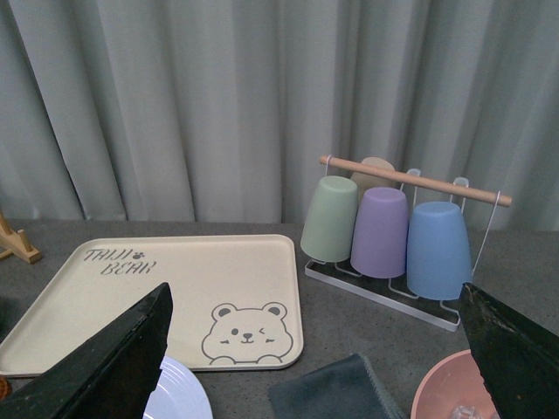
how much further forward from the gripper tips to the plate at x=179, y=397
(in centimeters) Estimated 13.8 cm.
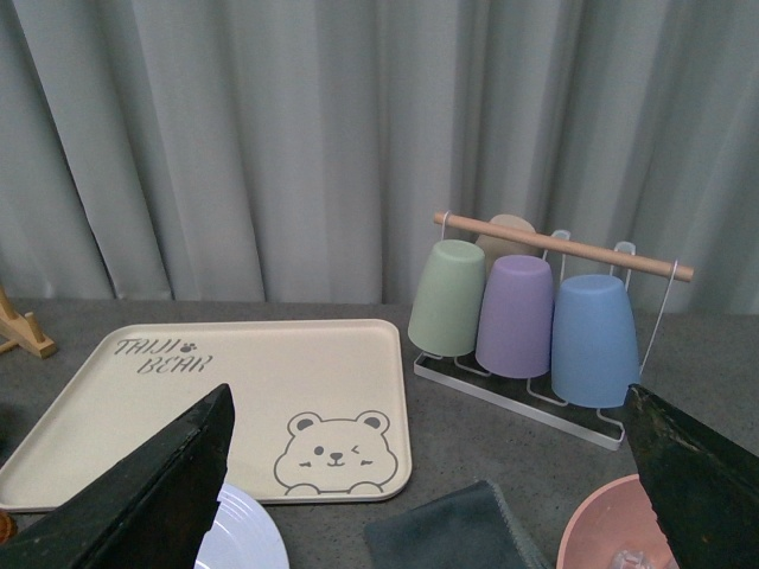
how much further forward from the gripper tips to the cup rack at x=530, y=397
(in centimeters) Estimated 30.9 cm.
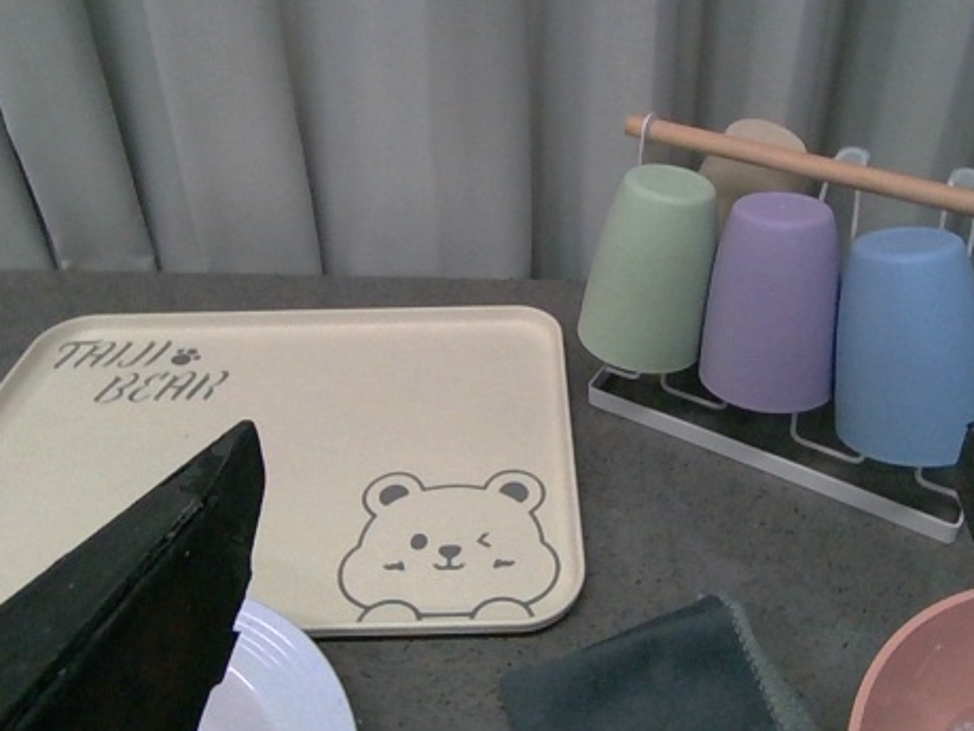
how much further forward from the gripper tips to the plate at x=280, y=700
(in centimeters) Estimated 13.8 cm.
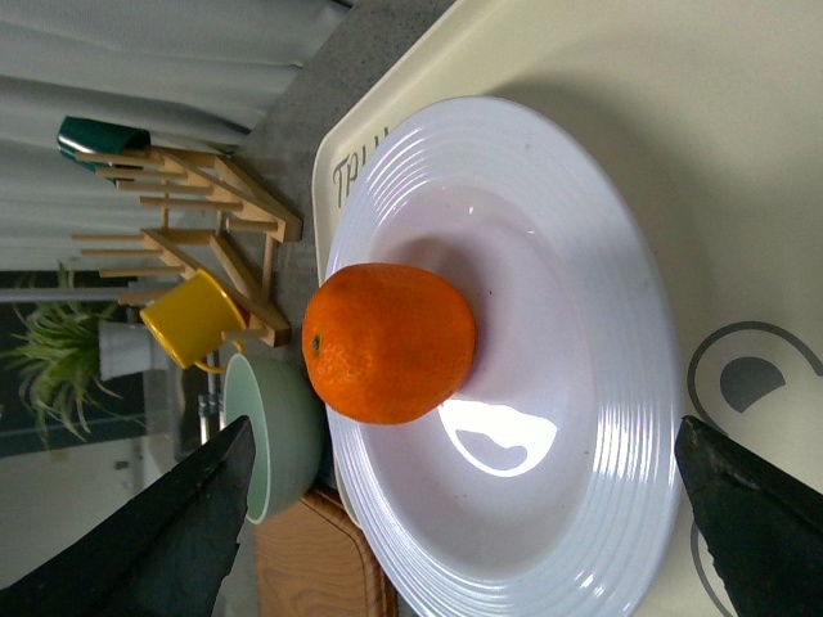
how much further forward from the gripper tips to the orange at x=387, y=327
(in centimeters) Estimated 9.5 cm.
